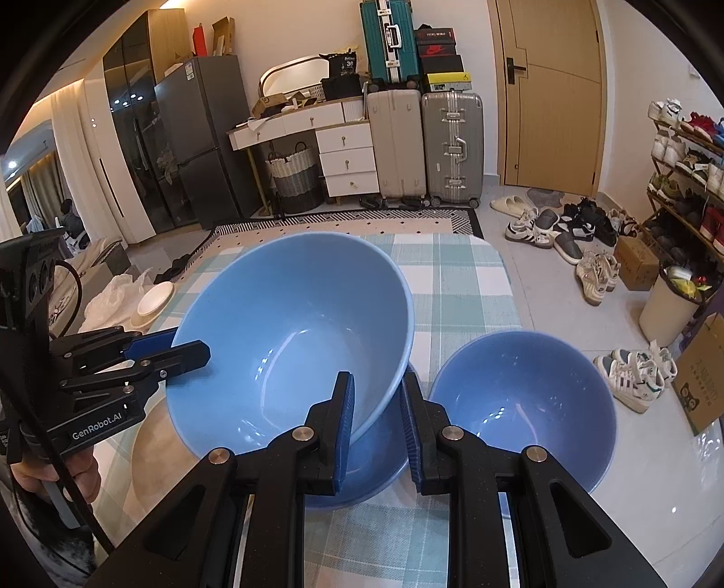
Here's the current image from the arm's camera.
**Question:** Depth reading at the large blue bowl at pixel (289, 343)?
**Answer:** 0.23 m

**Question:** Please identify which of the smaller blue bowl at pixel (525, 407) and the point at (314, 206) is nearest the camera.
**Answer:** the smaller blue bowl at pixel (525, 407)

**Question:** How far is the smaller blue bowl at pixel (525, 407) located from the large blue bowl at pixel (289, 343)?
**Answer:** 0.26 m

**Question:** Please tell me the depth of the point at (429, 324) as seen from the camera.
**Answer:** 0.41 m

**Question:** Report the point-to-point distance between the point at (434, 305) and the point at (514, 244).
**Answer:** 1.25 m

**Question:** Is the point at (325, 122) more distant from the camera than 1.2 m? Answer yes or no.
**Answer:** yes

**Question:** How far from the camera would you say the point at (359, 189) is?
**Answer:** 1.88 m

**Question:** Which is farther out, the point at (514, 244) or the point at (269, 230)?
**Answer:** the point at (269, 230)

